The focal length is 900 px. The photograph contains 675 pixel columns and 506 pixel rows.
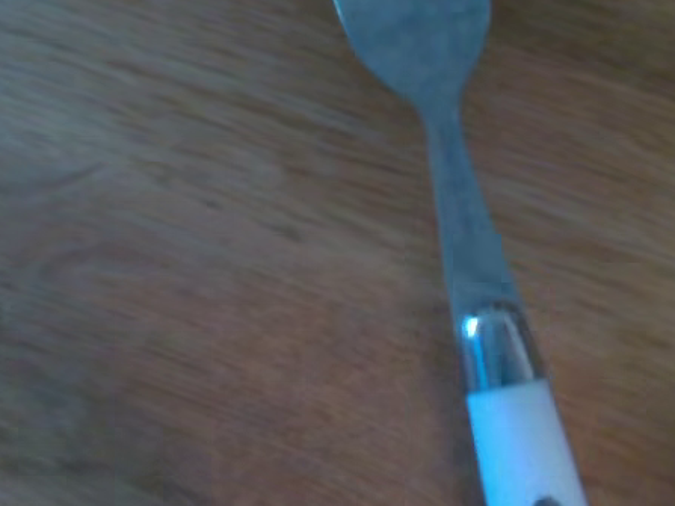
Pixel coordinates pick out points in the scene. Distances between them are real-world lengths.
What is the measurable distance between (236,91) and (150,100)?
17 millimetres

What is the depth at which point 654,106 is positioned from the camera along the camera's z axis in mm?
170

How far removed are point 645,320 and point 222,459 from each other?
0.256 feet

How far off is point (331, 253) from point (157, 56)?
0.053 meters

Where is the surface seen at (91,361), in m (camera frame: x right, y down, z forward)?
(-0.045, 0.020, 0.165)

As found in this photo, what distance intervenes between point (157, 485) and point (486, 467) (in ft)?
0.186

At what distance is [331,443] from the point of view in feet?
0.524

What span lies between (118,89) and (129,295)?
41 mm

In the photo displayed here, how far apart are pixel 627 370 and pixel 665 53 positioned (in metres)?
0.061

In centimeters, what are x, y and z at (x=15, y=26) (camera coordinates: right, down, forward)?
(-6.5, -4.6, 18.1)

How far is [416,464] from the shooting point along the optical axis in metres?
0.158

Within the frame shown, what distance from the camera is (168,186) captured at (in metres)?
0.172

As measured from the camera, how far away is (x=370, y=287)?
0.166 meters

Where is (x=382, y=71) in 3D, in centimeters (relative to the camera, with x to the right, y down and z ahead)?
(0.9, -3.5, 17.3)

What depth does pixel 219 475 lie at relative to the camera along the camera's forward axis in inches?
6.27

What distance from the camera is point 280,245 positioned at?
0.168 meters

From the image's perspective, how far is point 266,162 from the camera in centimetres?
17.2

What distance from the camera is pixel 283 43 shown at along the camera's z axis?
6.98 inches
